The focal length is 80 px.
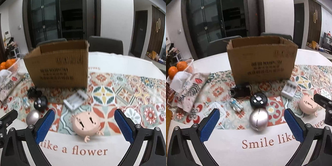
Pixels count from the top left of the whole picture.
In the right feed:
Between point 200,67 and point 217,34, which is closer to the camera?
point 200,67

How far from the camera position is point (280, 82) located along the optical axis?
29.7 cm

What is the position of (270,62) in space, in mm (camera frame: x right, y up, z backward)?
(71, 66, -243)

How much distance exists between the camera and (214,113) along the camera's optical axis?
92 millimetres

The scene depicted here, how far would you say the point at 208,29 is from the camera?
111.0 centimetres

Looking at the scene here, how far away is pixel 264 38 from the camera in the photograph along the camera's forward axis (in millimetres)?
312

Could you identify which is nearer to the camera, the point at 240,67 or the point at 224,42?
the point at 240,67

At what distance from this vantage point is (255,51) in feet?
0.696

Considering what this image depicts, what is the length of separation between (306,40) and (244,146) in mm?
3086

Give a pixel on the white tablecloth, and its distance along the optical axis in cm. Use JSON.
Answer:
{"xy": [227, 146], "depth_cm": 14.9}

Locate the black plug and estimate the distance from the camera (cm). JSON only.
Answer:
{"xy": [258, 101], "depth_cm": 21.8}

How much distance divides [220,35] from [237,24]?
0.762 m

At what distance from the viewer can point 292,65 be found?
0.258 m

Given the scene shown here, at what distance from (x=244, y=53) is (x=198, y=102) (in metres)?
0.256

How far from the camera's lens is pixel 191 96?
0.796ft

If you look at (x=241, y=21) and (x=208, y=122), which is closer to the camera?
(x=208, y=122)

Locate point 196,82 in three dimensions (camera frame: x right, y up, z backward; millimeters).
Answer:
(-223, 4, -283)

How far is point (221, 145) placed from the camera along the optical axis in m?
0.151

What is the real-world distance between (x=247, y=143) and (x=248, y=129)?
0.135 ft
